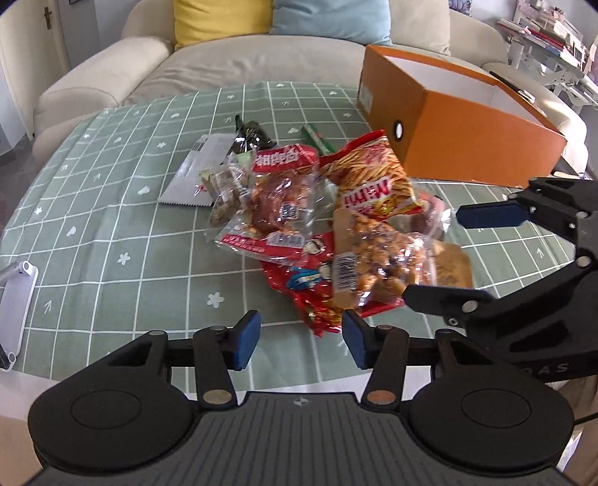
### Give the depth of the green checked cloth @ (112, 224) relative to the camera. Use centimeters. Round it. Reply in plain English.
The green checked cloth @ (112, 224) sits 25 centimeters from the camera.

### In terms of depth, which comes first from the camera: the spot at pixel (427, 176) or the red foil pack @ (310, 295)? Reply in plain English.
Depth-wise, of the spot at pixel (427, 176) and the red foil pack @ (310, 295), the nearer is the red foil pack @ (310, 295).

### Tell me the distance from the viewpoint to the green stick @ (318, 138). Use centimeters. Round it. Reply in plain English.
The green stick @ (318, 138) appears at a camera distance of 31 centimeters.

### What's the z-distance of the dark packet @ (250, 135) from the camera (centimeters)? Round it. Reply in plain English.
From the look of it, the dark packet @ (250, 135) is 30 centimeters from the camera.

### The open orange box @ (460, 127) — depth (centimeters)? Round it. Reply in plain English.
Seen from the camera, the open orange box @ (460, 127) lies at a depth of 25 centimeters.

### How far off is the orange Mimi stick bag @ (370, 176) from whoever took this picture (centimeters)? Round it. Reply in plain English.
Looking through the camera, the orange Mimi stick bag @ (370, 176) is about 23 centimeters away.

